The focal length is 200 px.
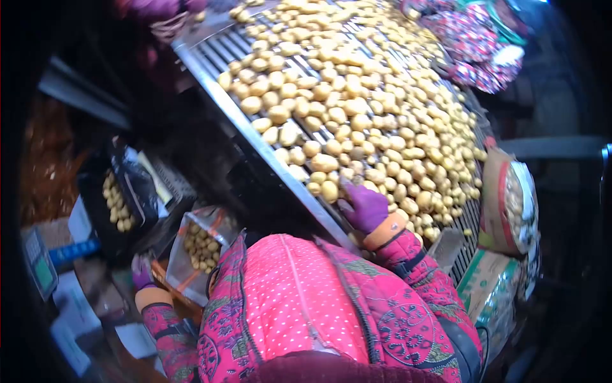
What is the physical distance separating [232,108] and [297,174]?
0.22 meters

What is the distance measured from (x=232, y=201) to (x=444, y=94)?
1.24 m

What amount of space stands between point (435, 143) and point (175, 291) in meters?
1.05

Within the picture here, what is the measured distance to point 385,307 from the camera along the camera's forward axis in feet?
0.61

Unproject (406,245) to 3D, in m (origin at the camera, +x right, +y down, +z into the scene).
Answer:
(0.186, 0.105, 0.363)

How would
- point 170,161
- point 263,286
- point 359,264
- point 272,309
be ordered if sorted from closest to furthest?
point 272,309
point 263,286
point 359,264
point 170,161

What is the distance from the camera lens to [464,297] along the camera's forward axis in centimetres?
56.5

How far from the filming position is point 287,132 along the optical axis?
17.12 inches

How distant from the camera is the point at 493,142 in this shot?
27.69 inches

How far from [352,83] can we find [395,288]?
48.2 centimetres

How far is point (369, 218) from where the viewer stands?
0.40m

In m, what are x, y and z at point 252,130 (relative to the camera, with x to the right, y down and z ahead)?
(-0.136, -0.139, 0.393)

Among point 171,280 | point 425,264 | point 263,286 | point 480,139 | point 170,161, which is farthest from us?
point 170,161

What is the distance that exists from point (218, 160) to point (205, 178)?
0.14 m

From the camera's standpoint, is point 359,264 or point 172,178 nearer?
point 359,264

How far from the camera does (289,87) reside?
1.423 ft

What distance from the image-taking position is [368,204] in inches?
15.52

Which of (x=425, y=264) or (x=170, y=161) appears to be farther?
(x=170, y=161)

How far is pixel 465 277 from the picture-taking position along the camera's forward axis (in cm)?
63.3

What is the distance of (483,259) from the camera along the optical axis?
0.62 m

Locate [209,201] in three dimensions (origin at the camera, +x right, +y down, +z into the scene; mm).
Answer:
(-672, 47, 1112)

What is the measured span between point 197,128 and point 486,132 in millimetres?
1736
